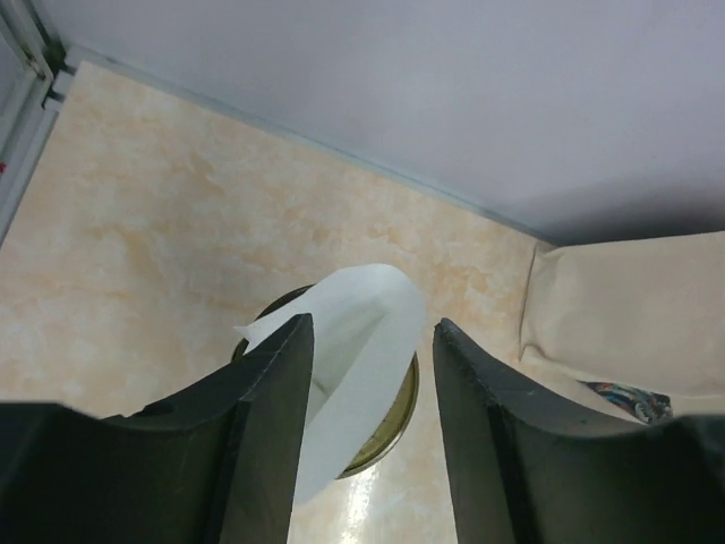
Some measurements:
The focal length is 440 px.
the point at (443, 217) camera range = 52.9 cm
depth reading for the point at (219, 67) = 40.4 cm
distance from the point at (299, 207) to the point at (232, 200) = 6.8 cm
